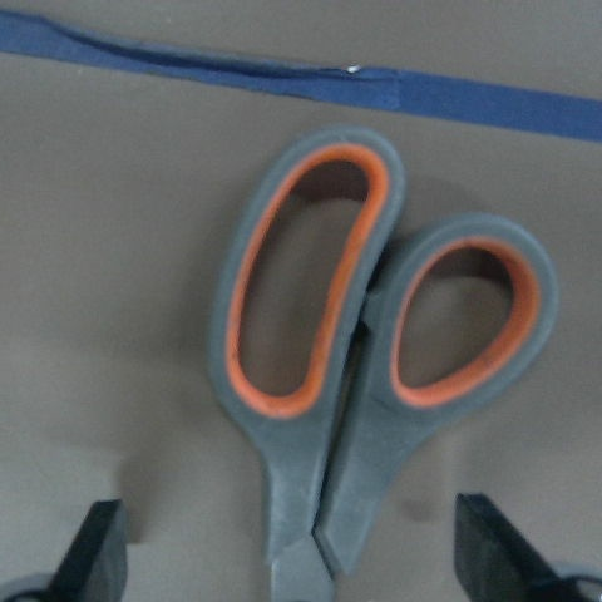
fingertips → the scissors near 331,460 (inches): 1
